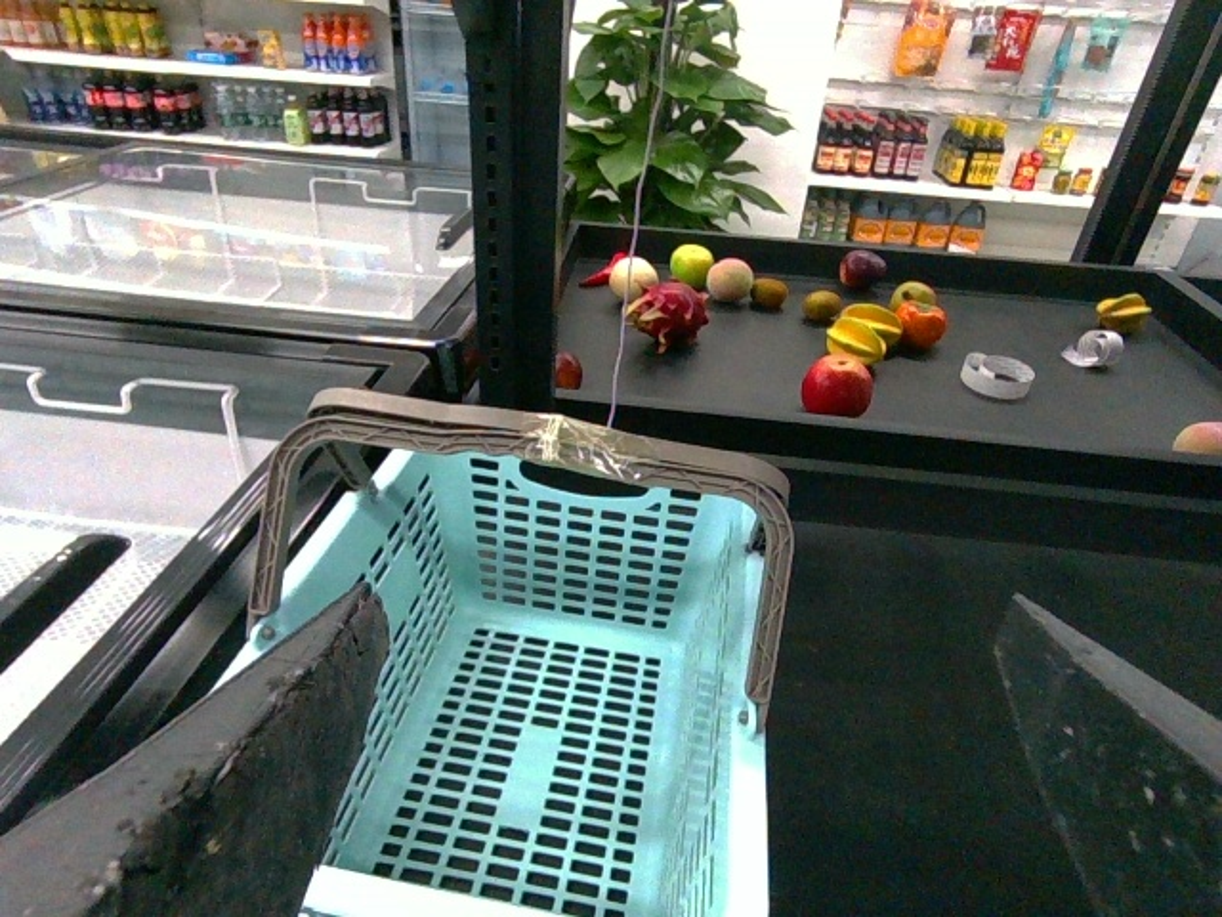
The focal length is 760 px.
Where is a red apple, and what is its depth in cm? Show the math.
Location: (837, 386)
Edge pixels: (802, 384), (873, 384)
Size in the image = 873 − 802 = 71 px
True size ≈ 9.5 cm
Depth = focal length × true size / size in the image = 760 × 9.5 / 71 = 101.7 cm
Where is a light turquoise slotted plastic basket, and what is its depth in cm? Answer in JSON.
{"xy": [562, 763], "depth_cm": 58.3}
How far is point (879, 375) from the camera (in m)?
1.209
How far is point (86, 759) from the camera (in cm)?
40.4
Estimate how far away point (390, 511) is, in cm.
54.9
